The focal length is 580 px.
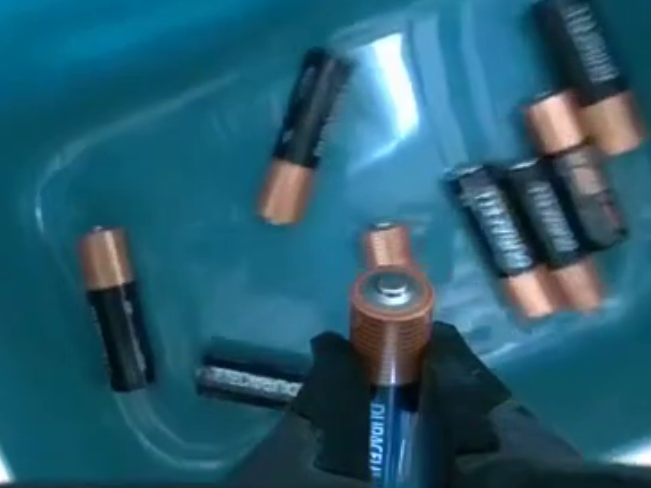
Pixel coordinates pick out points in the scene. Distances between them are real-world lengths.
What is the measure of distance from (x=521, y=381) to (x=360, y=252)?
64 millimetres

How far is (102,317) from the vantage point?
168 millimetres

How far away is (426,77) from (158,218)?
91mm

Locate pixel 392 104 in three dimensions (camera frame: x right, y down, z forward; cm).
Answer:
(2.0, -4.1, 17.6)

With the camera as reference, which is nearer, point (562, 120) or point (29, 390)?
point (29, 390)

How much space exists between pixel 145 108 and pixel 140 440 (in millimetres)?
102

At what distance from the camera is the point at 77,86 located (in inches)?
5.50

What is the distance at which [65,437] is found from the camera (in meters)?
0.150

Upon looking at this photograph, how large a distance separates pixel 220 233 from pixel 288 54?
5.6 cm

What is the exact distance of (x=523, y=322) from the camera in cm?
18.6

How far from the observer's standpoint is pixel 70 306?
171 mm

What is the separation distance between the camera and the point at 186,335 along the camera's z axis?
18.1 centimetres

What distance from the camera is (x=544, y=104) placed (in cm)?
16.9

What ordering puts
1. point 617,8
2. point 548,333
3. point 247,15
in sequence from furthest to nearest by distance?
1. point 548,333
2. point 617,8
3. point 247,15

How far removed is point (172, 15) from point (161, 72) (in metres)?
0.029

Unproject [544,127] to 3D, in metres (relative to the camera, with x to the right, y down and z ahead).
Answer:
(0.063, -0.033, 0.171)

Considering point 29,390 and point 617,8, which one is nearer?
point 29,390

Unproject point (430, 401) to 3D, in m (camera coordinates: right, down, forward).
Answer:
(0.014, 0.021, 0.078)

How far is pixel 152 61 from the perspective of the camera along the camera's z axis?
0.145m

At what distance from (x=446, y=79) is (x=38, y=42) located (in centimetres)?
11.2

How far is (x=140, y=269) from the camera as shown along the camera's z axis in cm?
17.7

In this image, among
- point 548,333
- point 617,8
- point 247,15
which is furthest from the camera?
point 548,333

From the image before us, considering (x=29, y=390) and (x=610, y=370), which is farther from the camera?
(x=610, y=370)
